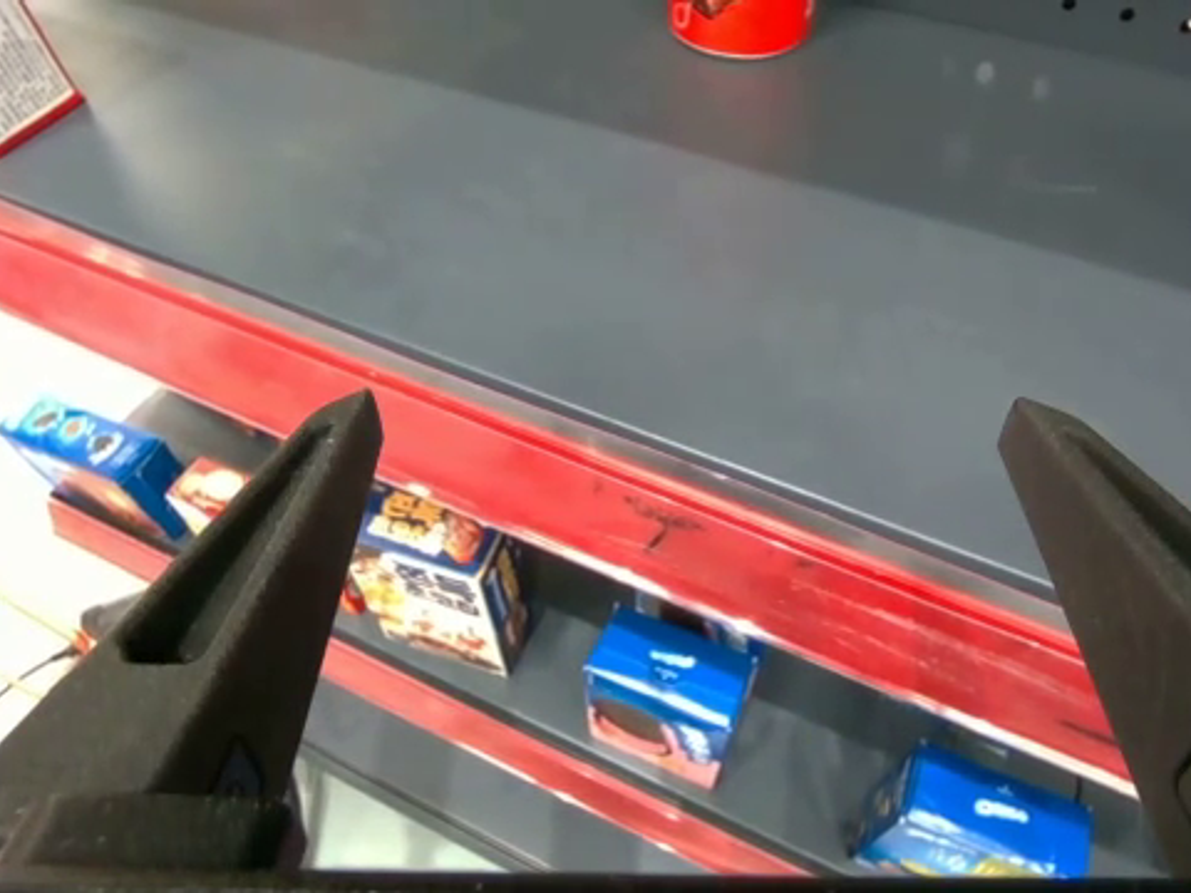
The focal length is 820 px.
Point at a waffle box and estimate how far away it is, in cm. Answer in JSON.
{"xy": [959, 822], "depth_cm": 41.9}
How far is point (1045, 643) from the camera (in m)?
0.244
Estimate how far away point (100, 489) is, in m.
0.650
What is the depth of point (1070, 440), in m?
0.110
